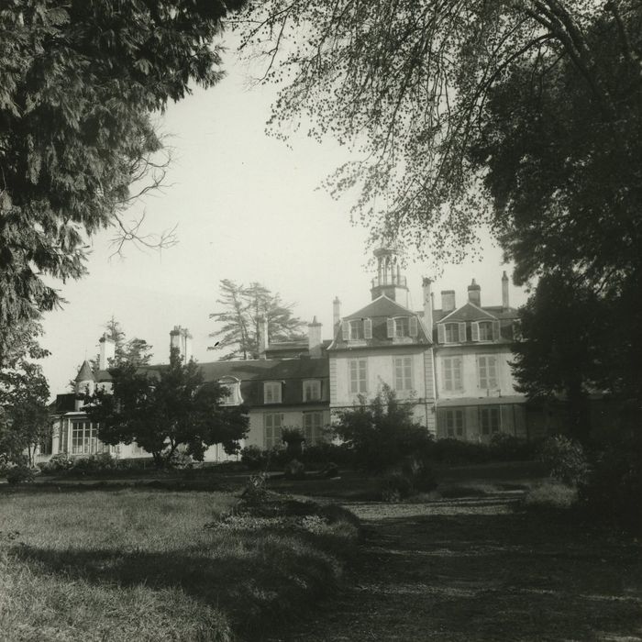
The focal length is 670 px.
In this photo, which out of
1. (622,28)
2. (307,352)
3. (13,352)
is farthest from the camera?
(307,352)

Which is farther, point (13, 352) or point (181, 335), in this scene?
point (181, 335)

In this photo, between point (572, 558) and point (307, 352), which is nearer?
point (572, 558)

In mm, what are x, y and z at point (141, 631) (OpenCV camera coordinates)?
(-1164, 2016, 4359)

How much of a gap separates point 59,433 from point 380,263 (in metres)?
34.3

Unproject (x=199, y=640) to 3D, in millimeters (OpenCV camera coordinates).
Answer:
(-817, 2150, 4516)

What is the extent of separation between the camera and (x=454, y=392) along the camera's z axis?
36.6 m

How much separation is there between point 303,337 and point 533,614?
4967cm

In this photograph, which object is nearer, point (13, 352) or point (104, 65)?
point (104, 65)

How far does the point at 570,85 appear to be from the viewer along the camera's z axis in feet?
37.2

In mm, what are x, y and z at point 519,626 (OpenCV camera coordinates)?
(1583, 2438, 5352)

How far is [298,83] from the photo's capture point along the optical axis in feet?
30.8

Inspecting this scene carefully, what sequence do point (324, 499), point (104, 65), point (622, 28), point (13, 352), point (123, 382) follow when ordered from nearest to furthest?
point (104, 65)
point (622, 28)
point (13, 352)
point (324, 499)
point (123, 382)

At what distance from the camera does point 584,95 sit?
1109 centimetres

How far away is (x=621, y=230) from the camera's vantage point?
10523 millimetres

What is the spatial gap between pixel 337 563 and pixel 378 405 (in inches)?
502

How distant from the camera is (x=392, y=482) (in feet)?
56.9

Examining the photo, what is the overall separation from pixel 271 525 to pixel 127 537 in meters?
1.93

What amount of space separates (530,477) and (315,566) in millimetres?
16179

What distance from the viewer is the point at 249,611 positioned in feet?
16.6

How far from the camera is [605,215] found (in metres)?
10.4

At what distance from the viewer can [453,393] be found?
3662 cm

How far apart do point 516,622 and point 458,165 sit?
7238 millimetres
